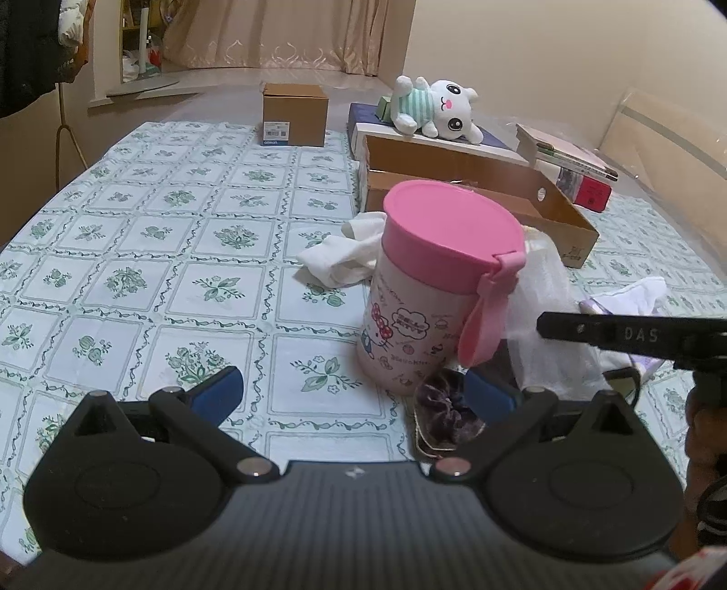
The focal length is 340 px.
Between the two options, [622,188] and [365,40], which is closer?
[622,188]

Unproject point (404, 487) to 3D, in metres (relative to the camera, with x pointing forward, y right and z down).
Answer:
(0.054, 0.009, 0.037)

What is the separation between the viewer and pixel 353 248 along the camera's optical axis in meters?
0.31

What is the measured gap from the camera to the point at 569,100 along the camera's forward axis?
1273mm

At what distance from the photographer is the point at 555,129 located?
1.39 m

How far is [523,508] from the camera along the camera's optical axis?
0.04 meters

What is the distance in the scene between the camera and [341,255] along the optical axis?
302 millimetres

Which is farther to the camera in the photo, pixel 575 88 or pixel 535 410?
pixel 575 88

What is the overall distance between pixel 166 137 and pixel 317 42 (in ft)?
5.33

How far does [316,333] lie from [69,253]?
0.31 m

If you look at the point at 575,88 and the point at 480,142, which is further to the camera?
the point at 575,88

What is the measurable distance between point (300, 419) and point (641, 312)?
0.33 metres

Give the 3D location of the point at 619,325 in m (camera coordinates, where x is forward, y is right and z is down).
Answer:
(0.122, 0.124, 0.018)

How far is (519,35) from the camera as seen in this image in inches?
42.41

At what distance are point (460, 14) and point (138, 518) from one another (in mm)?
1623

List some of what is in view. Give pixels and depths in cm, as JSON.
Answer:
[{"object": "small cardboard box", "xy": [295, 113], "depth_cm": 56.5}, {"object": "pink-lidded cup", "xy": [435, 282], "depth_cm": 18.1}, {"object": "dark purple scrunchie", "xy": [443, 408], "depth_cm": 20.2}, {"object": "white sock", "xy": [341, 258], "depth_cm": 30.0}]

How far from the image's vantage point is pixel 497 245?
6.78 inches

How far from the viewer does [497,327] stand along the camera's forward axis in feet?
0.62
